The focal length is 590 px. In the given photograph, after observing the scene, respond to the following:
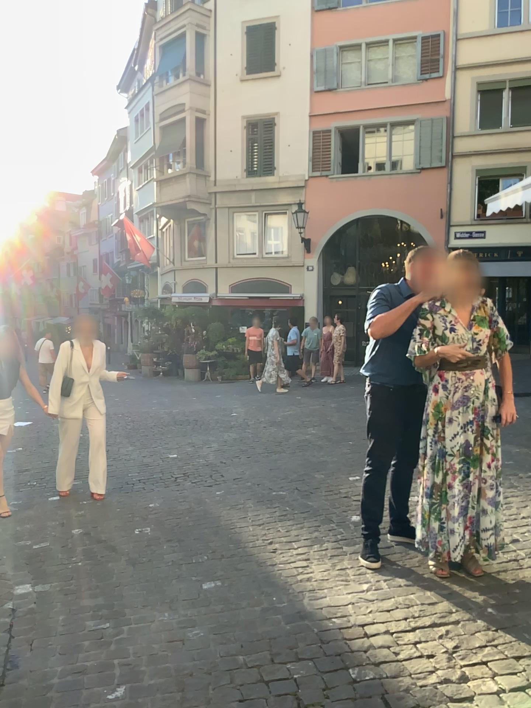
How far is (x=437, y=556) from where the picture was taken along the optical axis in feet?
10.5

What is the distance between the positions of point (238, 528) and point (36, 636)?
164 centimetres

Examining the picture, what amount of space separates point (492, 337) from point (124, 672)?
2.42 metres

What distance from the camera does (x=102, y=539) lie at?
3.98 meters

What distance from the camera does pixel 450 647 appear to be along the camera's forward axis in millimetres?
2494

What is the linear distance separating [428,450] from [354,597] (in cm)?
87

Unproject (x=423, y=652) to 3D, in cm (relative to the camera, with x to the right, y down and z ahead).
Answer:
(67, 128, 246)

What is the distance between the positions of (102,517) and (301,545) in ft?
5.41

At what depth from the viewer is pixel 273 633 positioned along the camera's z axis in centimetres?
266

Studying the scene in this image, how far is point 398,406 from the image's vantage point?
11.4 ft

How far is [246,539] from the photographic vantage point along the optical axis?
387cm

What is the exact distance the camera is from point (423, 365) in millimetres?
3273

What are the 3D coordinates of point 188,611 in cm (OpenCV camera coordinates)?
(-38, 131, 290)

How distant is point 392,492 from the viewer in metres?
3.69

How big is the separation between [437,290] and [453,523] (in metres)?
1.28

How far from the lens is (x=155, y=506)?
4688mm

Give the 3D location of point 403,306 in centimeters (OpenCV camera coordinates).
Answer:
(77, -22, 326)
